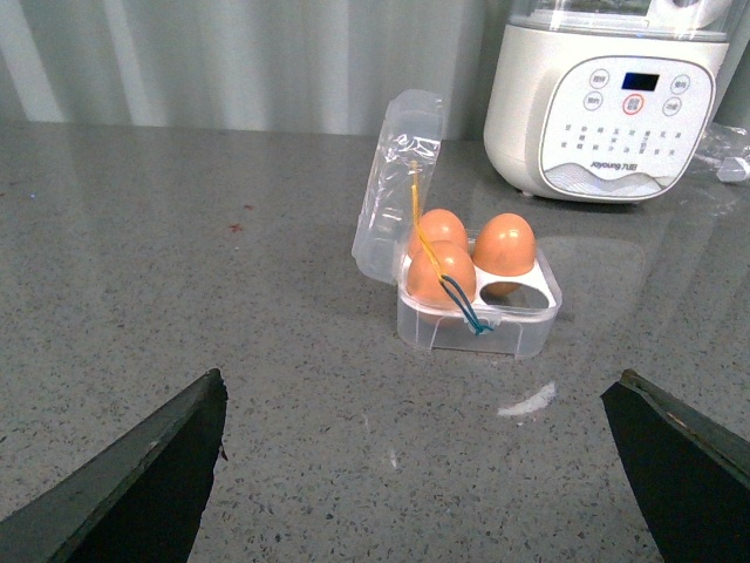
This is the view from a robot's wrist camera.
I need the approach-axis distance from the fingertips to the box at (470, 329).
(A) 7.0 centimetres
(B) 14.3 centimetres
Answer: B
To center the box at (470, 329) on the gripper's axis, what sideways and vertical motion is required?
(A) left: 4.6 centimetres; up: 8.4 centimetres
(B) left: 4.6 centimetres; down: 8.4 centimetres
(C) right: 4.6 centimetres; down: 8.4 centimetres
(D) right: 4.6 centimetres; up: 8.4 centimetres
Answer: C
